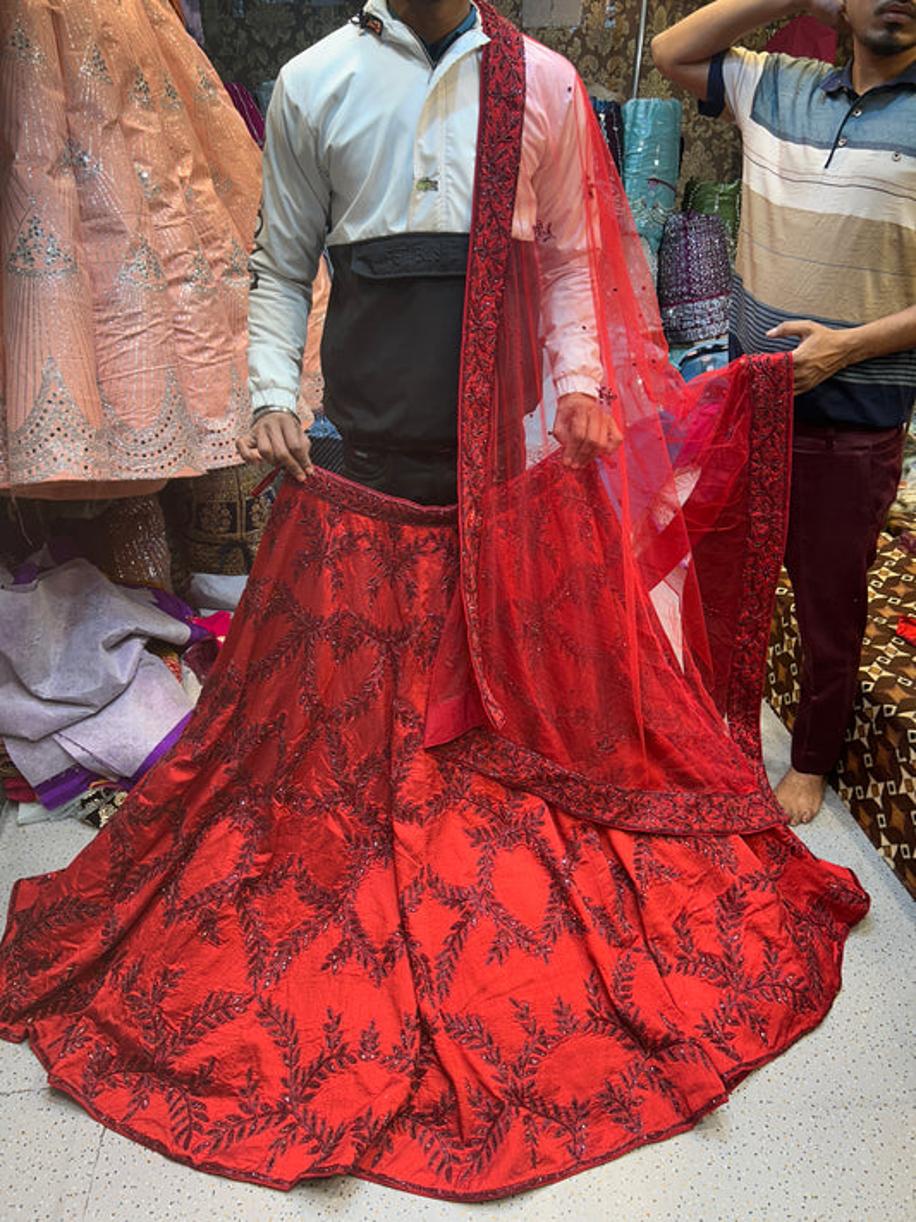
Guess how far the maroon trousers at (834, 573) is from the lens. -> The range from the camera to the maroon trousers at (834, 573) is 2.58 m.
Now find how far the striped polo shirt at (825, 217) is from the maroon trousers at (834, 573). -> Measured point to point, the maroon trousers at (834, 573) and the striped polo shirt at (825, 217) are 0.74 m apart.
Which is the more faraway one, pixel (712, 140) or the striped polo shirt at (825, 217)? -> Comparing pixel (712, 140) with the striped polo shirt at (825, 217), the object at greater depth is pixel (712, 140).
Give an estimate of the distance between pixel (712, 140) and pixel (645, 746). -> The 3D distance between pixel (712, 140) and pixel (645, 746) comes to 2.28 m.
